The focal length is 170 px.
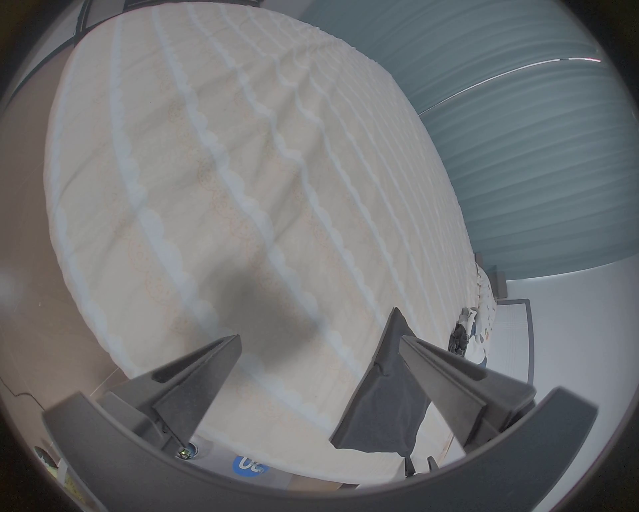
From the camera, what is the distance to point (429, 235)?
414 millimetres

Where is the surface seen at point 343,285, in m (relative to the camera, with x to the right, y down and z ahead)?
(0.030, 0.035, 0.201)

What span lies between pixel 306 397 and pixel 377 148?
1.396 feet

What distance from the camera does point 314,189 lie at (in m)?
0.20

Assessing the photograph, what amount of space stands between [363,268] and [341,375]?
137 mm

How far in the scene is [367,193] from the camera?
0.26 metres

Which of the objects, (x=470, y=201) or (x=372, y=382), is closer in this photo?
(x=372, y=382)

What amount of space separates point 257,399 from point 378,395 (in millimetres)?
166

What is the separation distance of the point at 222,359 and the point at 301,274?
10.8cm

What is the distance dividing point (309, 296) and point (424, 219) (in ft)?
1.29

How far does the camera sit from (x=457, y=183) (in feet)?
3.69

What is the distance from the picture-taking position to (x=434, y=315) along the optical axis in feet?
1.22

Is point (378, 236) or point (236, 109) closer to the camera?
point (236, 109)

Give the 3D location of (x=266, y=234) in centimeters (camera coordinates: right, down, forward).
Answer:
(-4.7, -1.9, 15.1)

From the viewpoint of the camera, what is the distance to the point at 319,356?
164mm

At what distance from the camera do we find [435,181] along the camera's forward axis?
1.915 feet

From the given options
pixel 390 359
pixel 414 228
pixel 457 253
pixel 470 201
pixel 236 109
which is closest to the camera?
pixel 236 109

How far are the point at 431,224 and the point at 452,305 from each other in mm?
296

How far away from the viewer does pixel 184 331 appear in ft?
0.32

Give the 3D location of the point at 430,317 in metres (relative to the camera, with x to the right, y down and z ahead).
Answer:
(0.267, 0.145, 0.355)

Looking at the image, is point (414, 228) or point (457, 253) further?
point (457, 253)

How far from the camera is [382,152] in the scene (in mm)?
325

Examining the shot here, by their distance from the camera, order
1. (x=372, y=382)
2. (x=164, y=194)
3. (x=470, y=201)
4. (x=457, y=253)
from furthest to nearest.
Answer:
1. (x=470, y=201)
2. (x=457, y=253)
3. (x=372, y=382)
4. (x=164, y=194)
